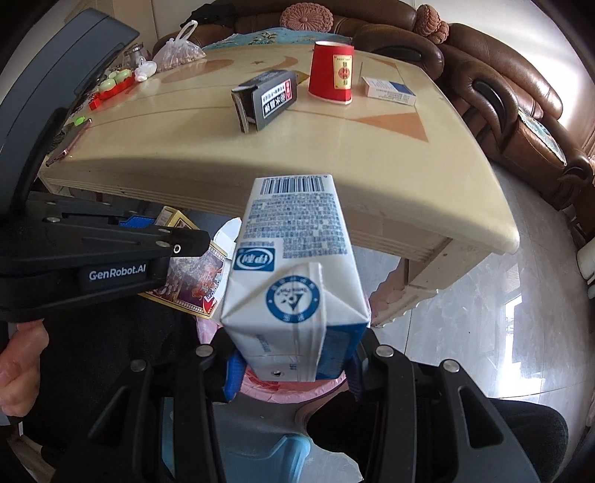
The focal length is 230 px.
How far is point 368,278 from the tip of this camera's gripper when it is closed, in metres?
0.554

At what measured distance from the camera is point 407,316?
573mm

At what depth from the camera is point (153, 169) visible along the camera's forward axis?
22.3 cm

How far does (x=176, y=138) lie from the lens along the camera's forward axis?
227 millimetres

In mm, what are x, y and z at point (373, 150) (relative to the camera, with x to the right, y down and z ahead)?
(80, -103, 208)

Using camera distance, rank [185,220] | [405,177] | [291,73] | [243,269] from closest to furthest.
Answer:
[243,269]
[185,220]
[405,177]
[291,73]

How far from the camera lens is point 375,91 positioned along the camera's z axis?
0.275m

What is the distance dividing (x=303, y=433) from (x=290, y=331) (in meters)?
0.545

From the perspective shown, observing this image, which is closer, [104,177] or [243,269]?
[243,269]

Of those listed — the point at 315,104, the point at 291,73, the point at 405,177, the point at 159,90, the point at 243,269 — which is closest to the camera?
the point at 243,269

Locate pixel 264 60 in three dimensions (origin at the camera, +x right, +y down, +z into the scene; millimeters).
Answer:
(-75, -476, 420)

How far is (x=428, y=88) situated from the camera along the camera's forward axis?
372 millimetres

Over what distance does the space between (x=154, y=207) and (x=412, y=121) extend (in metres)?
0.901

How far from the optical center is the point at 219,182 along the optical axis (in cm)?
21.7

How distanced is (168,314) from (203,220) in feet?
1.731

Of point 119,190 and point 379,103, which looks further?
point 119,190

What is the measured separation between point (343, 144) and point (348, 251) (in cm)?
17.9

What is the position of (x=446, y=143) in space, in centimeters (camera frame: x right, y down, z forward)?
(20.3, -14.3, 23.1)

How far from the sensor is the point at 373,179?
185mm

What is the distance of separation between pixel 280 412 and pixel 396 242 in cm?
48.0

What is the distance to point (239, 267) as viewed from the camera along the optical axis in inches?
2.71

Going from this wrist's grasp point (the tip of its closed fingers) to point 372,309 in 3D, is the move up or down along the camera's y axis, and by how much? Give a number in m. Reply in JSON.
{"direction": "down", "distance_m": 0.100}

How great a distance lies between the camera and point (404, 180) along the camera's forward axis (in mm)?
187

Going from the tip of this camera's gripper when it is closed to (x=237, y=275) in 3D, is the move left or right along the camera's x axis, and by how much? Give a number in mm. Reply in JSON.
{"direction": "left", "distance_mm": 18}

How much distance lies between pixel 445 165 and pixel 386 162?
0.273 feet

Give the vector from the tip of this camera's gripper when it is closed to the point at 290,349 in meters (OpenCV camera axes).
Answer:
(-0.002, -0.004, -0.059)

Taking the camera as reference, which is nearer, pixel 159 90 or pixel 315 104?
pixel 315 104
